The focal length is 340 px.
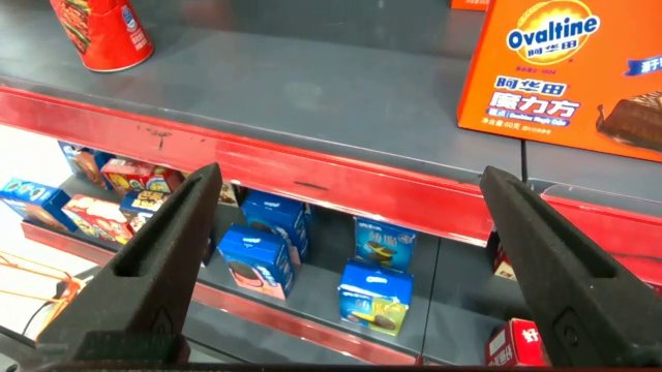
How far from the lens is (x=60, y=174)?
84.2cm

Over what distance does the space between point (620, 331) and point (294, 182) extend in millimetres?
215

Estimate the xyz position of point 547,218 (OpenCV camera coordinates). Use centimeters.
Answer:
(6.2, 1.0, 9.5)

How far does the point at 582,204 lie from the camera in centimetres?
20.0

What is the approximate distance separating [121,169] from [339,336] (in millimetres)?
544

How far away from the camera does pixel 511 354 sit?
424 mm

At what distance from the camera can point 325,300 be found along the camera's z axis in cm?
58.0

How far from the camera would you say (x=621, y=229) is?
7.75 inches

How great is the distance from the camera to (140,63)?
32.8 centimetres

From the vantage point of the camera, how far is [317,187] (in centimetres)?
25.7

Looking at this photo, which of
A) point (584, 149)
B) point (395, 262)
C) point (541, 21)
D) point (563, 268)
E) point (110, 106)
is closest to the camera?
point (563, 268)

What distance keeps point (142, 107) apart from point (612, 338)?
0.319m

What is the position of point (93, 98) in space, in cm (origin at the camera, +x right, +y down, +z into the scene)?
(-20.4, -7.4, 29.7)

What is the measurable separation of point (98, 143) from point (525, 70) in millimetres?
346

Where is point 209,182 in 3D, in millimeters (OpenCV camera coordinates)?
(-38, 0, 110)

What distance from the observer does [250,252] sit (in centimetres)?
50.0

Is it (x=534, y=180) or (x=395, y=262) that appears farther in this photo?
(x=395, y=262)

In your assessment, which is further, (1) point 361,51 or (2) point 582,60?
(1) point 361,51

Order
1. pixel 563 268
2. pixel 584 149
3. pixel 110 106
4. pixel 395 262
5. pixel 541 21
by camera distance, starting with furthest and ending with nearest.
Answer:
pixel 395 262, pixel 110 106, pixel 584 149, pixel 541 21, pixel 563 268

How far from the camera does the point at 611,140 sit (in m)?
0.209

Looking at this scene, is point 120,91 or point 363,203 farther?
point 120,91

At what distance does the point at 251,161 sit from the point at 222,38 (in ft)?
0.546

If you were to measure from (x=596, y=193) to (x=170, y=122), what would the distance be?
11.80 inches
